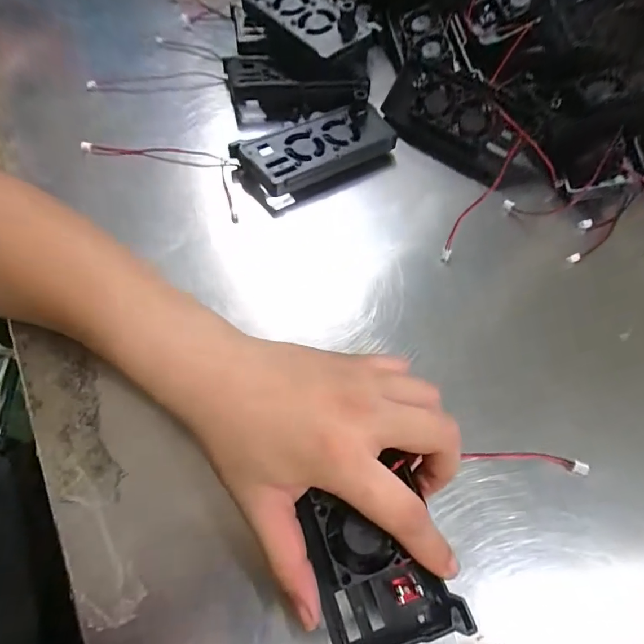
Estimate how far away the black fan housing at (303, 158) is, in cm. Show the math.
Endpoints: (245, 179), (377, 110)
Real size ≈ 13.9 cm
Size in the image = √((377 − 245)² + (179 − 110)²) = 149 px
Focal length ≈ 430 px
Distance = focal length × real size ÷ size in the image = 430 × 13.9 ÷ 149 = 40.1 cm
